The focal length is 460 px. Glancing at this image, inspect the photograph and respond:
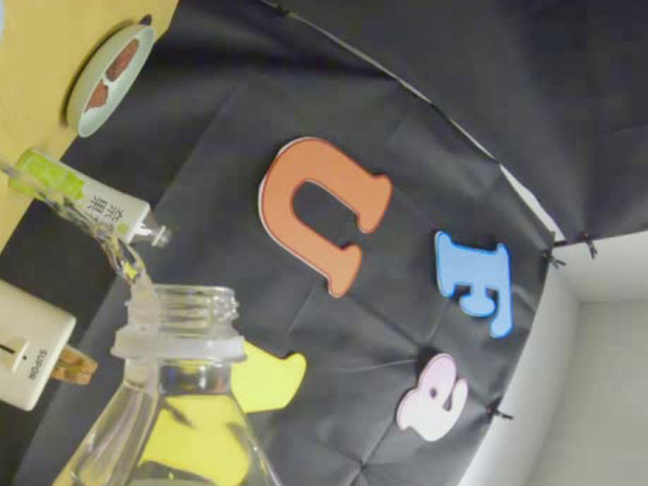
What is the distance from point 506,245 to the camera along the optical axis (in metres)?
1.33

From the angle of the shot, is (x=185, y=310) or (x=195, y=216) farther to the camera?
(x=195, y=216)

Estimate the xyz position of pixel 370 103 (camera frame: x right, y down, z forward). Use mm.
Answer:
(136, -388, 1060)

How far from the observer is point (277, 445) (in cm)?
87.1

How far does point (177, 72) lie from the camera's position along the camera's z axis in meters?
0.81

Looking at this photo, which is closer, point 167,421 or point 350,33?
point 167,421

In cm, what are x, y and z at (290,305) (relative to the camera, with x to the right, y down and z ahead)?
(-6.8, 14.5, 91.3)

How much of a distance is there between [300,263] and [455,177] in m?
0.56

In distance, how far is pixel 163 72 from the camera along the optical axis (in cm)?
79.6

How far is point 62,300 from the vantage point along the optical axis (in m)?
0.66

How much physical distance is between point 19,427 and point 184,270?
1.448ft

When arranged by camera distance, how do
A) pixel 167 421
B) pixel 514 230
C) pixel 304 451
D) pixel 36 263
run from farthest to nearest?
pixel 514 230
pixel 304 451
pixel 36 263
pixel 167 421

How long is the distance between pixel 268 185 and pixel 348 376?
0.50 metres

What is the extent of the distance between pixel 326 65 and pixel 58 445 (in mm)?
1075

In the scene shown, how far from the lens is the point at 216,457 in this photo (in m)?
0.09

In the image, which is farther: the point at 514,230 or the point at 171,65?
the point at 514,230

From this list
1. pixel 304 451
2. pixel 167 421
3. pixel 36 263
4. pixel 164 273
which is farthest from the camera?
pixel 304 451

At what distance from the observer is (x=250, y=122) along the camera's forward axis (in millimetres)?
885

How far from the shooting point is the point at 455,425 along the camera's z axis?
1184mm

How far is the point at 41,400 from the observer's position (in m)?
0.61

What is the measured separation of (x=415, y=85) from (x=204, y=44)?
0.54 m

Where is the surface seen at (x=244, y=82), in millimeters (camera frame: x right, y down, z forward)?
(-133, -388, 890)

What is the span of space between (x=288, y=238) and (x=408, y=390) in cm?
53.7
